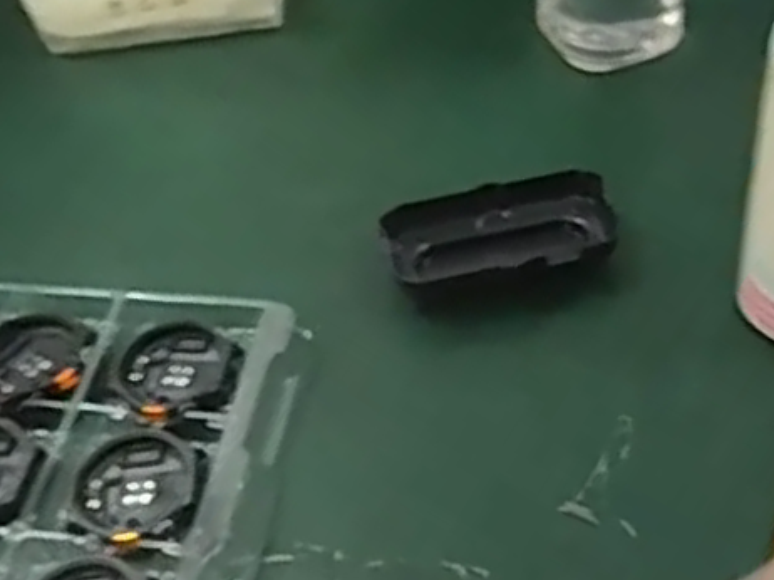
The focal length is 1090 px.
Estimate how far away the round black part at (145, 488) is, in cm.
44.4
